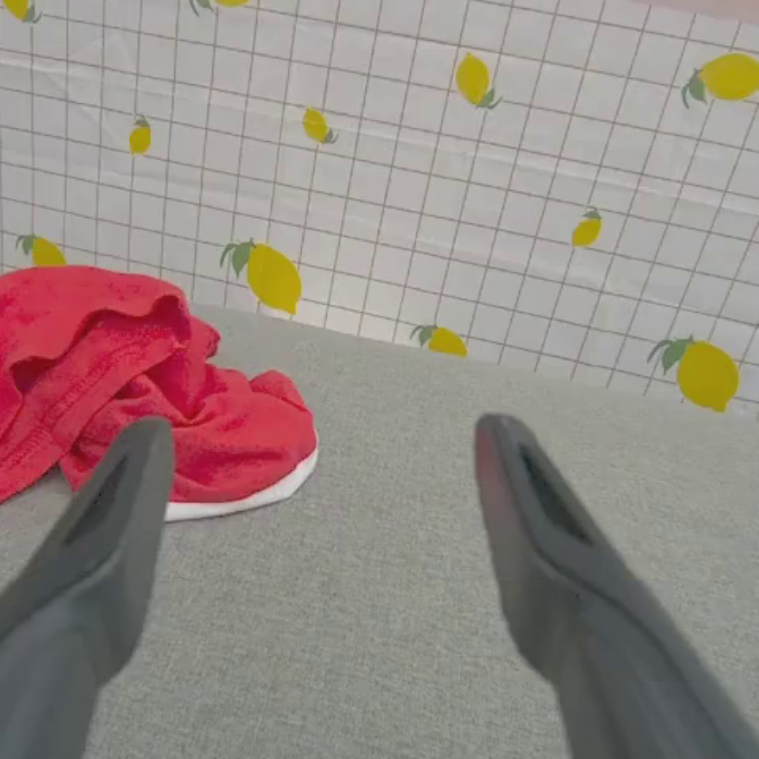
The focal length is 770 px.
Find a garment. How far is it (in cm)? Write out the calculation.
Position in the image: (56, 383)
Edge pixels: (58, 472), (69, 268)
Size in the image = √((69 - 58)² + (472 - 268)²) = 204 px
Physical size ≈ 9.9 cm
Depth = focal length × physical size / size in the image = 770 × 9.9 / 204 = 37.4 cm
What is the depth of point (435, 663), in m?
0.28
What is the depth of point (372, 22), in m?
0.91
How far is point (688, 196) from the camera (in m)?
0.91
